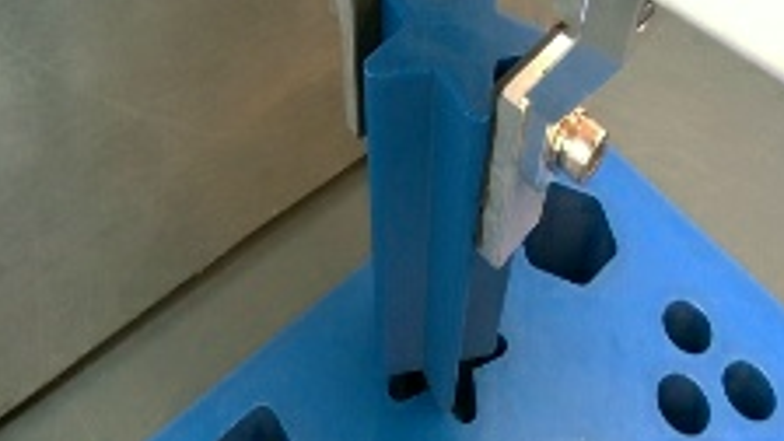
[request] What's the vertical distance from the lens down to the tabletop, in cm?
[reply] 22.2
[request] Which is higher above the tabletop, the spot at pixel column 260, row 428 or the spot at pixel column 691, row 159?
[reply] spot at pixel column 260, row 428
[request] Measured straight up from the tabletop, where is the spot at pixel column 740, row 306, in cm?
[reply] 5.1
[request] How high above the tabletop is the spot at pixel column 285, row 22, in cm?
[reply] 6.0
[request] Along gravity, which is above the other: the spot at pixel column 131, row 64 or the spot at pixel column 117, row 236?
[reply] spot at pixel column 131, row 64
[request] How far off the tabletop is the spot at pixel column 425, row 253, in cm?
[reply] 10.6
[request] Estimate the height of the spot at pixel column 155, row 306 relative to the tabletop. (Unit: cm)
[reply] 0.0
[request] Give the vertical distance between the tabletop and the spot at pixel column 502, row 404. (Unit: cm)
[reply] 5.0
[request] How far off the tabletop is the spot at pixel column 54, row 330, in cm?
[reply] 1.8
